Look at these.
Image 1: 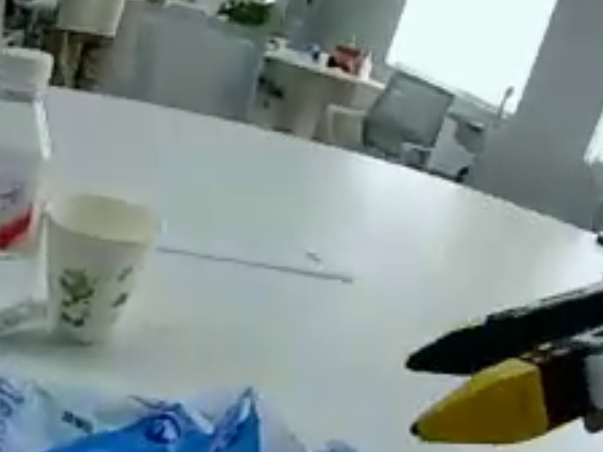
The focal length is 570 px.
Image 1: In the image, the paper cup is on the left.
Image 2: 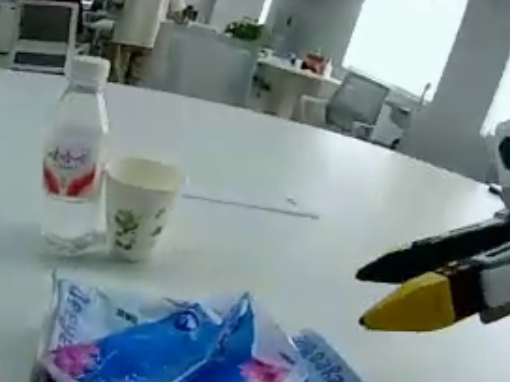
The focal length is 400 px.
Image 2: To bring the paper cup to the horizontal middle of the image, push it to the right.
